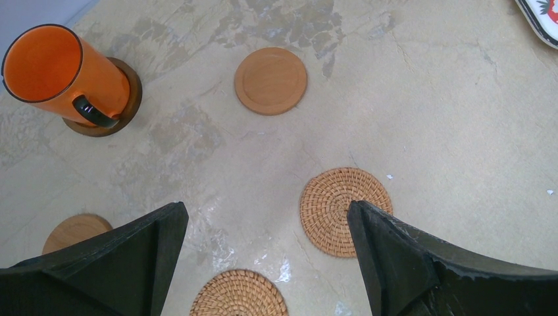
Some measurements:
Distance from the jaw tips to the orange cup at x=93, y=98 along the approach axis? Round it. about 0.17 meters
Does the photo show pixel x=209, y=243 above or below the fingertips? below
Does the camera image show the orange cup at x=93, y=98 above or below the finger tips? above
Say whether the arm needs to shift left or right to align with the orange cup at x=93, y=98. left
